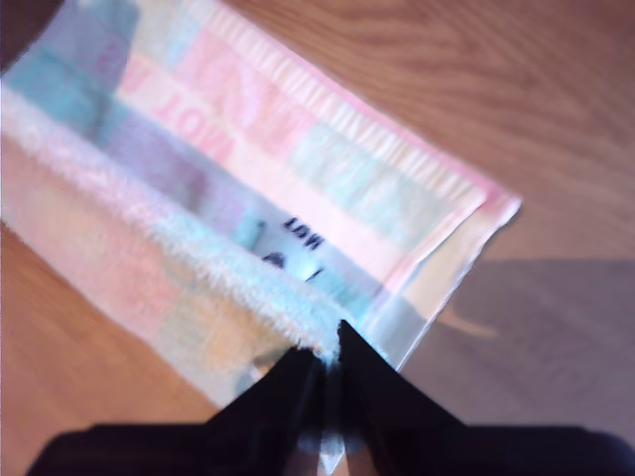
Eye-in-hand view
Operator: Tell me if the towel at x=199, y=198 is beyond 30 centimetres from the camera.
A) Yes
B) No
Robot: B
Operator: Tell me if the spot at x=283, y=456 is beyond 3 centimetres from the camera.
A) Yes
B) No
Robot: A
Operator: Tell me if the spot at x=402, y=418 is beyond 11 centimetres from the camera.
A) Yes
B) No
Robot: B
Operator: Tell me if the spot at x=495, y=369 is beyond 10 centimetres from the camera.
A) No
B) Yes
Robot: B
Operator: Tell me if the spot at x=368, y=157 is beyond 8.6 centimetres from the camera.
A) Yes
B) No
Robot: A
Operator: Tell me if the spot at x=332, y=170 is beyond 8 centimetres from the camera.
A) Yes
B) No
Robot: A
